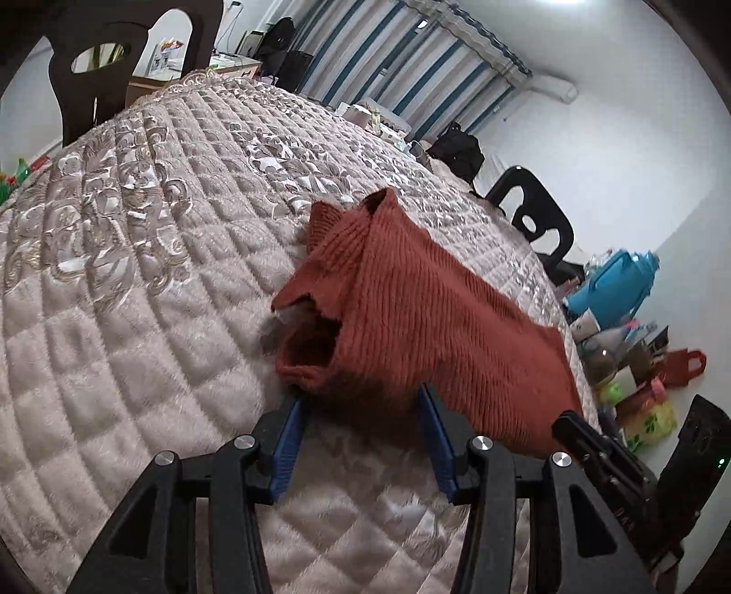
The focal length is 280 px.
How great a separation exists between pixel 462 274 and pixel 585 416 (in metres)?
0.369

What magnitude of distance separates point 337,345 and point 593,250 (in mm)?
2420

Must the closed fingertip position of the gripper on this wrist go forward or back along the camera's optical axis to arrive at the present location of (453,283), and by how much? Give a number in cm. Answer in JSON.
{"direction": "forward", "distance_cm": 6.5}

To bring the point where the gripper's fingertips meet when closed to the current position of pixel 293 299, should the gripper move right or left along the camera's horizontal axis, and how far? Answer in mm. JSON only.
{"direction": "left", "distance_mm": 31}

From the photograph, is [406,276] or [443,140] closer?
[406,276]

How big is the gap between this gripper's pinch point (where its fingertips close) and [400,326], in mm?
35

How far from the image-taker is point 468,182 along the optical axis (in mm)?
2771

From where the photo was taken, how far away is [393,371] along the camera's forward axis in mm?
118

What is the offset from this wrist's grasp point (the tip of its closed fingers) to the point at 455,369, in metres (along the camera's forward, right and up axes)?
(0.009, 0.050, 0.006)

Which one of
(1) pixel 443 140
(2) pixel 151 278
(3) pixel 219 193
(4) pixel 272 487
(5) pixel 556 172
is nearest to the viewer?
(4) pixel 272 487

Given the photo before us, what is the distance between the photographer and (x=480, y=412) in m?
0.138

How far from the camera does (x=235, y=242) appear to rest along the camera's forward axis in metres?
0.151

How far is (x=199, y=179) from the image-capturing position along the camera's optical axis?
0.161m

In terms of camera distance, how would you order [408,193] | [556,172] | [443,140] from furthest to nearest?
[443,140]
[556,172]
[408,193]

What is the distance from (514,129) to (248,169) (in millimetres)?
4023

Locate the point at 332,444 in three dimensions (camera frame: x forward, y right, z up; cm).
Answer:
(12.0, -1.3, -6.0)

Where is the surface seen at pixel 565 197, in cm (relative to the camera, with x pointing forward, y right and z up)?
(192.0, 189.9, 108.0)

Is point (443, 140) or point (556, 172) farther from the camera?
point (443, 140)

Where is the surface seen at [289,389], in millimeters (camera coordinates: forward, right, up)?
(124, -33, -34)

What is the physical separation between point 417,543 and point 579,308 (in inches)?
32.47

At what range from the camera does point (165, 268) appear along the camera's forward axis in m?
0.116

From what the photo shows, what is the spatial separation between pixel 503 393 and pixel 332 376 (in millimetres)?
112

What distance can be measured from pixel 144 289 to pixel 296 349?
0.081 meters

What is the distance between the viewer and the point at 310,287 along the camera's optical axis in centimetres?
13.0

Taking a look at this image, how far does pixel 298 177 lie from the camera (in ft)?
0.752

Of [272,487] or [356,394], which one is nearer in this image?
[272,487]

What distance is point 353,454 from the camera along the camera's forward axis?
0.402ft
